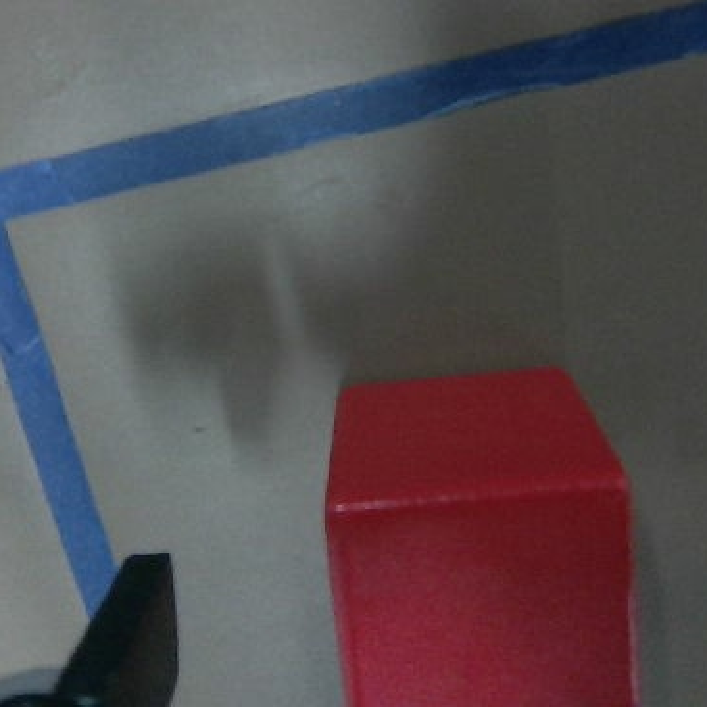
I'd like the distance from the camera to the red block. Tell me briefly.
Roughly 5.6 in.
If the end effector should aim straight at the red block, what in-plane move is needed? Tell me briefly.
Approximately 0.2 in right and 0.8 in up.
